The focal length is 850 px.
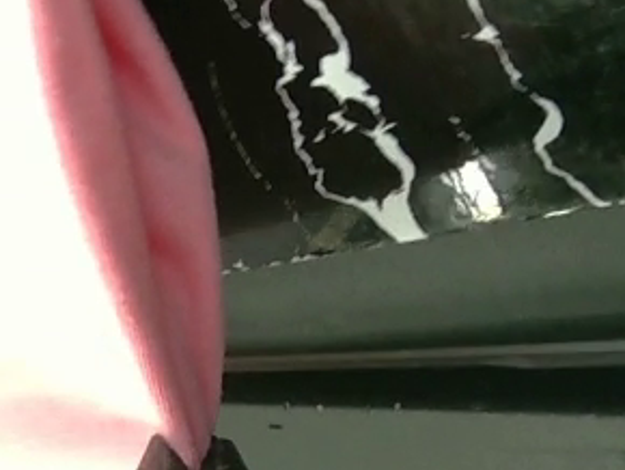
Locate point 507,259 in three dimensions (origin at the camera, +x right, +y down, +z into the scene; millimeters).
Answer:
(34, 5, 155)

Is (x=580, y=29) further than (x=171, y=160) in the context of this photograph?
No

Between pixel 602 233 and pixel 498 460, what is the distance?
0.224 feet

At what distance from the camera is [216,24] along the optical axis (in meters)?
0.159

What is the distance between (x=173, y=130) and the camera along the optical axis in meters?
0.147

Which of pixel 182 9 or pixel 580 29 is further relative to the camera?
pixel 182 9

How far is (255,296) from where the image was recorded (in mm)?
207

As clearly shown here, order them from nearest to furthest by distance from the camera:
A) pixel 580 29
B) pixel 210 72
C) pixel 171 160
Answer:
pixel 580 29
pixel 171 160
pixel 210 72

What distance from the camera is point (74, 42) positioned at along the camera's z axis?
13.9 centimetres

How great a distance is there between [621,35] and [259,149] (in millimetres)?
74

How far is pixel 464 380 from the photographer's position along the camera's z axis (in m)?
0.182

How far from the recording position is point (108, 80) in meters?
0.141

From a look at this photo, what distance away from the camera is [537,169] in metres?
0.140

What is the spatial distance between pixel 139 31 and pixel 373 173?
4.9cm

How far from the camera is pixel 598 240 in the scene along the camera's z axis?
0.142 meters

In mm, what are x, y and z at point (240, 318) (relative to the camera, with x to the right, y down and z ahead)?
(-19, 21, 217)

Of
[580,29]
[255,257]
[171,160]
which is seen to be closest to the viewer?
[580,29]

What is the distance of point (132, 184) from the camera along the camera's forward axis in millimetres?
139

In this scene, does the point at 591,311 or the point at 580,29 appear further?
the point at 591,311

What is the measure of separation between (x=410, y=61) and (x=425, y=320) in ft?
0.192

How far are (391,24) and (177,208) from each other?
1.77 inches

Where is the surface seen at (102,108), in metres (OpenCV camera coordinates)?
(-0.034, -0.020, 0.138)

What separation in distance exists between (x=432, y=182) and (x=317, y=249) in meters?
0.036
